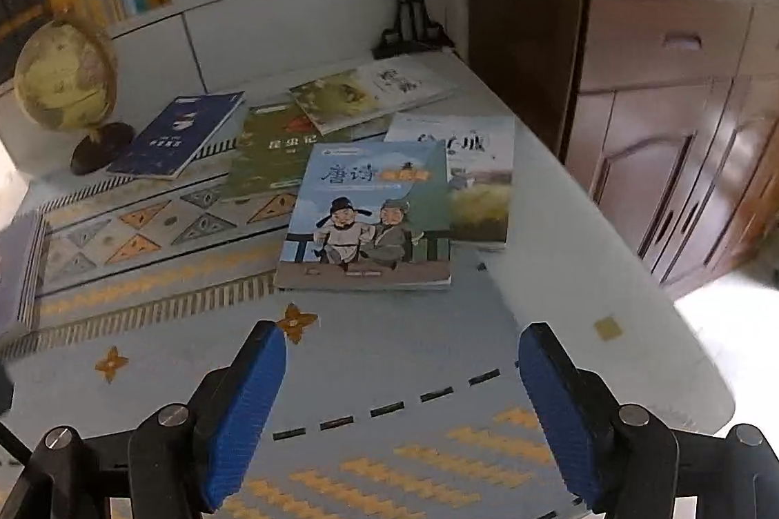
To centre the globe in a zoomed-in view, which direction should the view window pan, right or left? Left.
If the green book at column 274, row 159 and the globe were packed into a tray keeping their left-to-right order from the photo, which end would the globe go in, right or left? Left.
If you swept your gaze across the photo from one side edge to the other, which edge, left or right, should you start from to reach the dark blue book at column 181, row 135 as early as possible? Left.
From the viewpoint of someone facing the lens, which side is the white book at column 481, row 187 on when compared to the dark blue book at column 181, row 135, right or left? Left.
